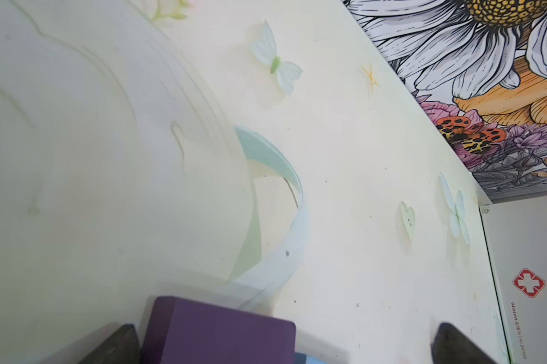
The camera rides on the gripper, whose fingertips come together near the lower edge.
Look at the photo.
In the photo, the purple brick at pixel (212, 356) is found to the left of the gripper.
